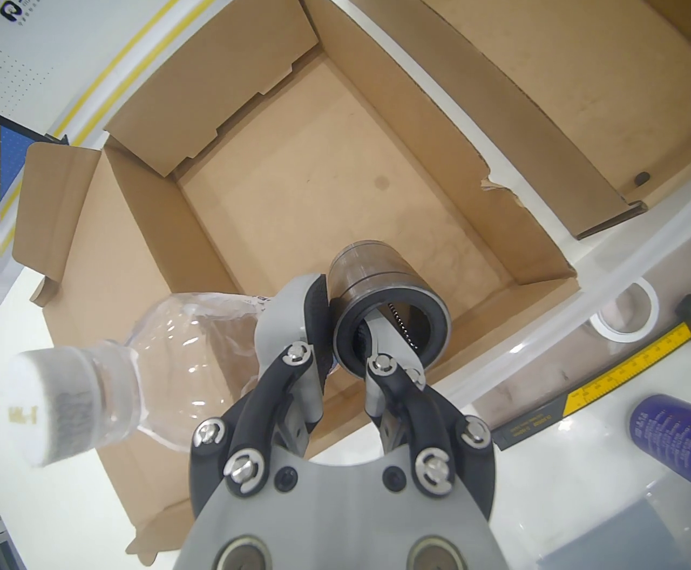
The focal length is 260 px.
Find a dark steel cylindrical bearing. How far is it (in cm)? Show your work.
Location: (368, 276)
Endpoints: (331, 312), (443, 301)
Apparent span = sqrt((443 - 331)^2 + (312 - 301)^2) = 113 px
Actual span ≈ 5.1 cm
Depth = focal length * actual span / apparent span = 260 * 5.1 / 113 = 11.7 cm
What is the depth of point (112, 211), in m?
0.220
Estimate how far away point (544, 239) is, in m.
0.141
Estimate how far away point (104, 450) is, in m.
0.279
